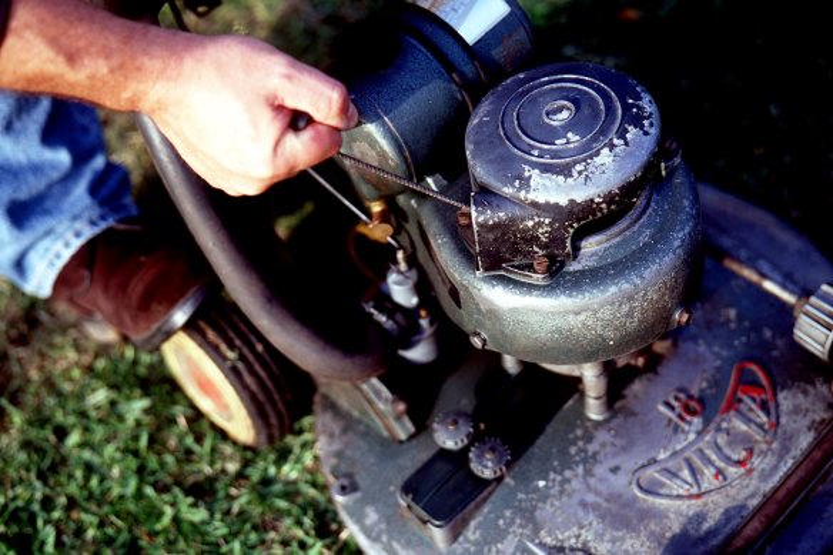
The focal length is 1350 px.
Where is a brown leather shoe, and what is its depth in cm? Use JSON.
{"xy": [133, 284], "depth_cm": 129.7}
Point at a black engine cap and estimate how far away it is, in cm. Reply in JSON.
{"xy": [564, 137], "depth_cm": 97.2}
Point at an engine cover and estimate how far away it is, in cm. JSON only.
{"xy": [565, 220], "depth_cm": 96.2}
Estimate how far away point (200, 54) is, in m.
0.93
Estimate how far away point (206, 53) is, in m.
0.93
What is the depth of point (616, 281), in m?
0.99
